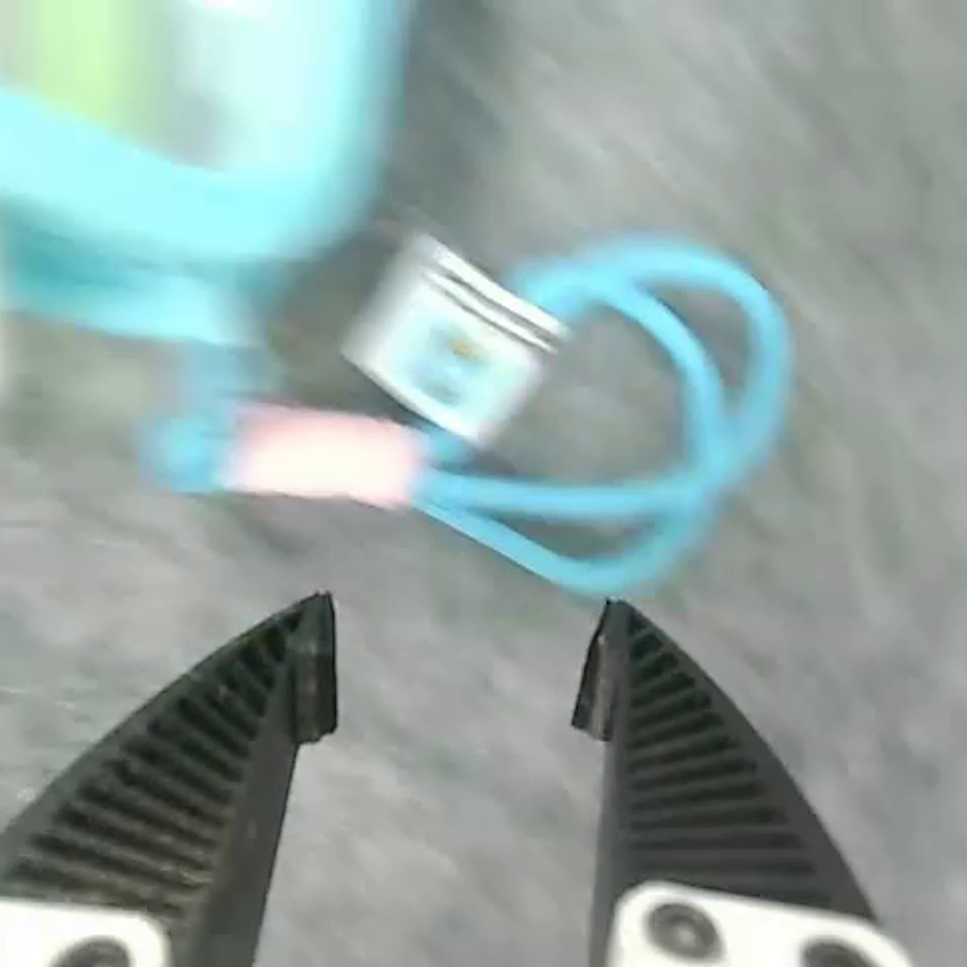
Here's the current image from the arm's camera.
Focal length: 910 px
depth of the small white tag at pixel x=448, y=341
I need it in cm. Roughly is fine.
18 centimetres.
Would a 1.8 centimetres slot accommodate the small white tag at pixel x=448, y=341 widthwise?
No.
